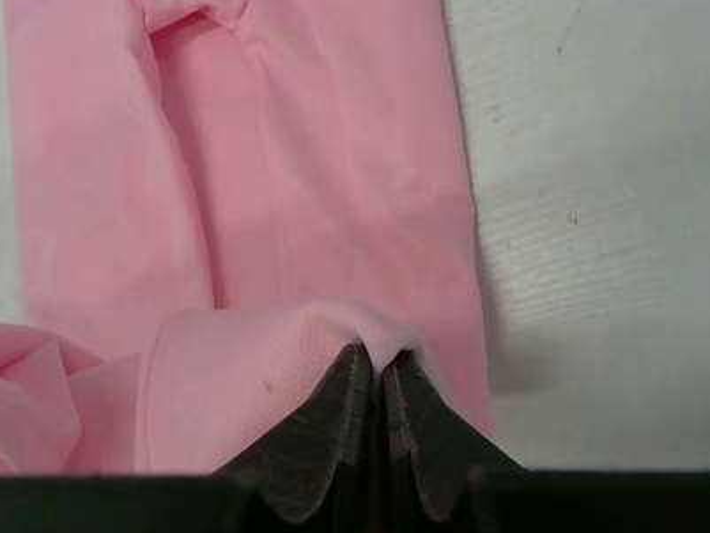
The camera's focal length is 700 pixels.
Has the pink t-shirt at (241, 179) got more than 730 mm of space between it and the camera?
No
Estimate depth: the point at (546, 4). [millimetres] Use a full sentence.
The camera is separated from the point at (546, 4) by 275 mm.
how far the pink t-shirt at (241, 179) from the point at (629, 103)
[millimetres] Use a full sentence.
Measured in 3D, the distance from the pink t-shirt at (241, 179) to the point at (629, 103) is 169 mm.
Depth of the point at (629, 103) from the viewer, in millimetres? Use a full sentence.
The picture puts the point at (629, 103) at a depth of 260 mm.
